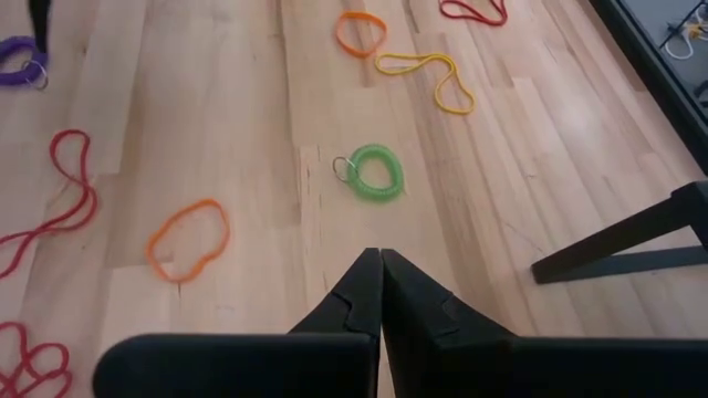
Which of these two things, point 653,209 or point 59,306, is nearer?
point 653,209

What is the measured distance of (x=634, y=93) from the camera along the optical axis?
38.2cm

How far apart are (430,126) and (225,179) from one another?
0.19 meters

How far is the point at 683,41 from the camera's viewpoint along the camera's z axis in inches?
71.44

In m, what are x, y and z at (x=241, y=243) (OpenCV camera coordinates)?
(-0.081, 0.032, 0.265)

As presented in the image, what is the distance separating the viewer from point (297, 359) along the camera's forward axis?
3.5 cm

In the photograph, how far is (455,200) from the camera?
30.0 centimetres

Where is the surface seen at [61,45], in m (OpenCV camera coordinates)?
(-0.271, -0.145, 0.332)

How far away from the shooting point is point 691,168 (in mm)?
343

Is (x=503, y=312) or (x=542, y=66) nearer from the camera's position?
(x=503, y=312)

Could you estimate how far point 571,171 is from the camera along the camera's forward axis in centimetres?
32.5

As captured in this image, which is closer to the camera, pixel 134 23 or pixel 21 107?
pixel 21 107

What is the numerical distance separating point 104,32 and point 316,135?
0.777 feet

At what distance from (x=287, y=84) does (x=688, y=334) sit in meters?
0.39

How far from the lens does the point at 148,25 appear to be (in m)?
0.35

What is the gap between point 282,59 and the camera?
35.2 cm

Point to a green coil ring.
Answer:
[374, 171]

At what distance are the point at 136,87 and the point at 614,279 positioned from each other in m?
0.44
